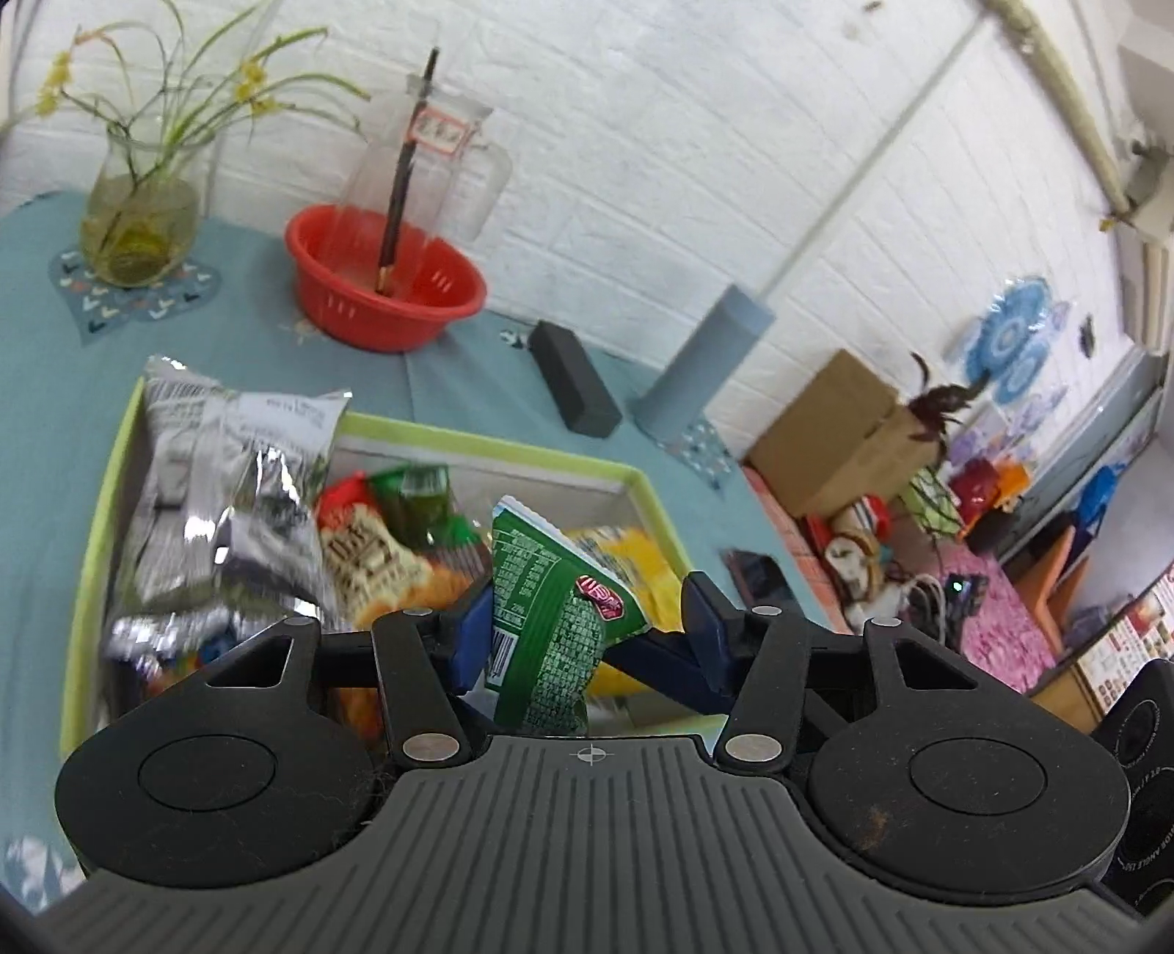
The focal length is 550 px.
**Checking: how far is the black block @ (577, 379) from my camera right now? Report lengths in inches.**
Its depth is about 20.7 in.

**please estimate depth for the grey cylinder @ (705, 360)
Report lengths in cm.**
Somewhere near 54.7 cm.

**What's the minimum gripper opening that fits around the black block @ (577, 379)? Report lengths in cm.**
Maybe 5.2 cm.

